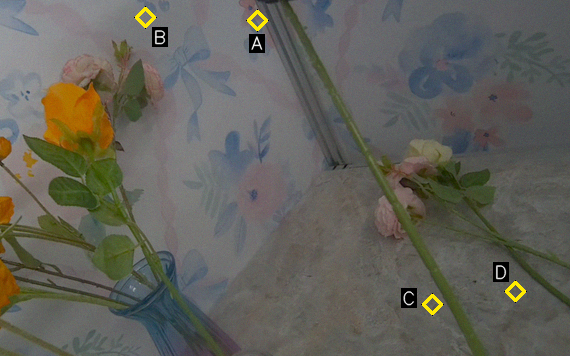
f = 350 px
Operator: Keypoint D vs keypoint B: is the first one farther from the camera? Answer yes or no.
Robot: No.
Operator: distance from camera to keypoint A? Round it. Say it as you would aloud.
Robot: Thirty-two inches.
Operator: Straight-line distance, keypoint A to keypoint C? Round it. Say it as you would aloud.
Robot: Twenty-five inches.
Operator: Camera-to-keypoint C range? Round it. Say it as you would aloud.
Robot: Nineteen inches.
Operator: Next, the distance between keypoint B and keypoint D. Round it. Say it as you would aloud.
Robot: Twenty-six inches.
